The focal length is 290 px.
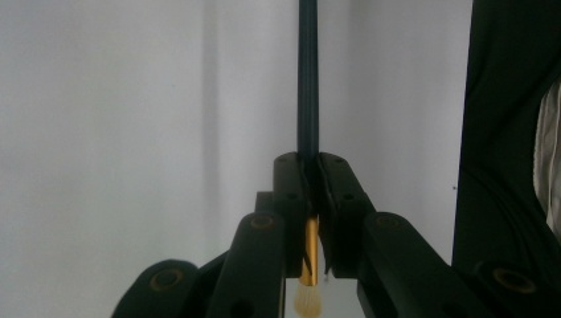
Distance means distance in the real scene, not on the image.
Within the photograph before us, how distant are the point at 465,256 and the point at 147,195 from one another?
30.6cm

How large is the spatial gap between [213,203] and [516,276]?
0.138m

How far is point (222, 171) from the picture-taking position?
16.4 cm

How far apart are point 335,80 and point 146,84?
10.8 cm

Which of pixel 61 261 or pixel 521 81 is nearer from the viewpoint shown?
pixel 61 261

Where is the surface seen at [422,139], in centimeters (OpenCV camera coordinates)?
(9.0, -1.2, 18.1)

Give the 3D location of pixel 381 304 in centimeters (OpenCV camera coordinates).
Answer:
(2.2, 3.2, 6.2)

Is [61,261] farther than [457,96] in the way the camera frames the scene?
No

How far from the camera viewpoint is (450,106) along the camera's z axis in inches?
7.19

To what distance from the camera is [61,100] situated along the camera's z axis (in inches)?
6.00

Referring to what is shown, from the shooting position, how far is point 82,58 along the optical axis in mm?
153

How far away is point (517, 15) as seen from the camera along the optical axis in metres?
0.270

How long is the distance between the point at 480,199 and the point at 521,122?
0.276 ft

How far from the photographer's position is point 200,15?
0.161 meters

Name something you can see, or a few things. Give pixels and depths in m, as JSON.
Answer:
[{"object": "dark handle", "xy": [307, 93], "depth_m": 0.088}]

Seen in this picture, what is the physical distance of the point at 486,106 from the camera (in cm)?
28.4

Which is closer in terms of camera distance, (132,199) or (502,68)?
(132,199)

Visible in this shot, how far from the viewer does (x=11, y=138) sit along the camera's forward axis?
15.0 cm
